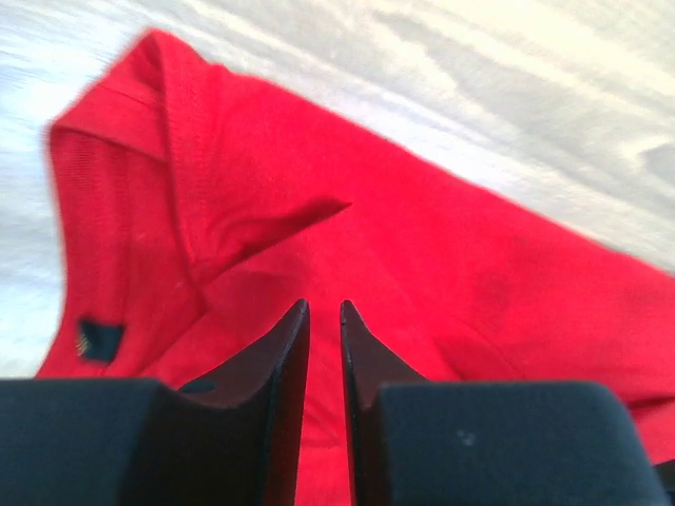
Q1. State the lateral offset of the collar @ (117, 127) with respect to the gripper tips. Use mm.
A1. 74 millimeters left, approximately.

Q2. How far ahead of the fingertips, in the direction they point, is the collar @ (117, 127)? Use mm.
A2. Around 50 millimeters to go.

